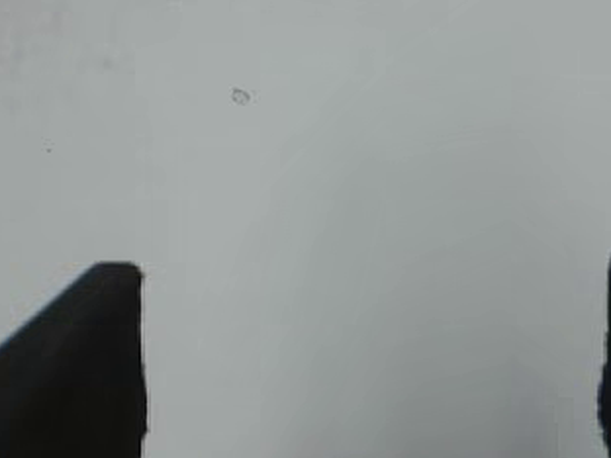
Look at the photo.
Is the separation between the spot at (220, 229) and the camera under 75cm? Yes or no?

yes

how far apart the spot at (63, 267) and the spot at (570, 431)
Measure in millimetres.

approx 196mm

